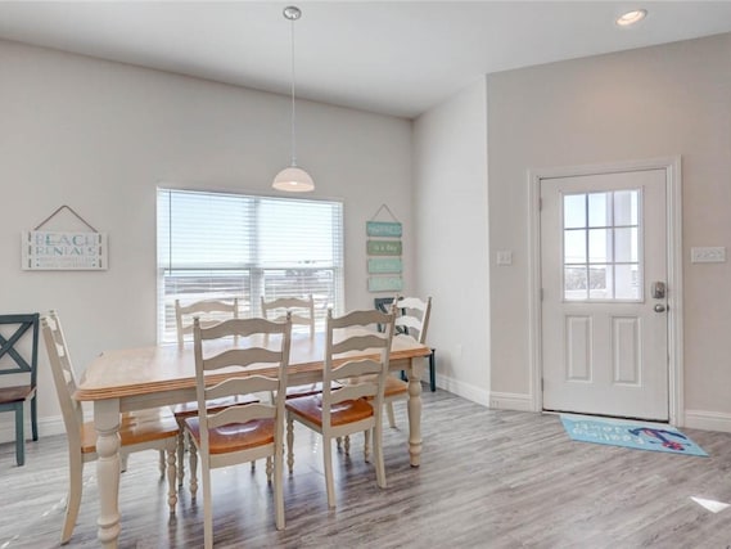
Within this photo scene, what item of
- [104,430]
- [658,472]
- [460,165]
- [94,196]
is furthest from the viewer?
[460,165]

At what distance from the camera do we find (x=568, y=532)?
196cm

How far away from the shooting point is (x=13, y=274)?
2.87 meters

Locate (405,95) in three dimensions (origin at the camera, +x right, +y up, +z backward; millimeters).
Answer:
(383, 1752, -4056)

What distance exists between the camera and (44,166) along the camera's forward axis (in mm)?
2958

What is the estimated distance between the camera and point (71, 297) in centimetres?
305

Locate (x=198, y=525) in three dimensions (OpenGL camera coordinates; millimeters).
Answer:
(-817, -1221, -1970)

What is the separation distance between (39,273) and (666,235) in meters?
4.73

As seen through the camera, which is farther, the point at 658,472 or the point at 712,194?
the point at 712,194

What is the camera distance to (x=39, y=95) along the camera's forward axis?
2940 millimetres

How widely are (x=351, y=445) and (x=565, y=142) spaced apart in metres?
2.95

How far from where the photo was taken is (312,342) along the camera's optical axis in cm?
265

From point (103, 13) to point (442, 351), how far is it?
12.9 ft

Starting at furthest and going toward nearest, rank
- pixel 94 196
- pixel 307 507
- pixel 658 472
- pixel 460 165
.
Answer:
1. pixel 460 165
2. pixel 94 196
3. pixel 658 472
4. pixel 307 507

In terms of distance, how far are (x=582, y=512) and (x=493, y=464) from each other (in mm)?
572

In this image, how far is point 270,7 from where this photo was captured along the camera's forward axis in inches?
102

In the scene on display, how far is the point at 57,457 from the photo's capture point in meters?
2.64

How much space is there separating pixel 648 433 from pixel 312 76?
3848 millimetres

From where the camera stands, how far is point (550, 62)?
348 cm

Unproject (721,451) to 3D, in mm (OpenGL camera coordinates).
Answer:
(2329, -1164, -2804)

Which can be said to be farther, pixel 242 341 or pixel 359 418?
pixel 242 341

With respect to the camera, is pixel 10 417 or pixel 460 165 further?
pixel 460 165

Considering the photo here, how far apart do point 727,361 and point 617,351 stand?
0.70 m
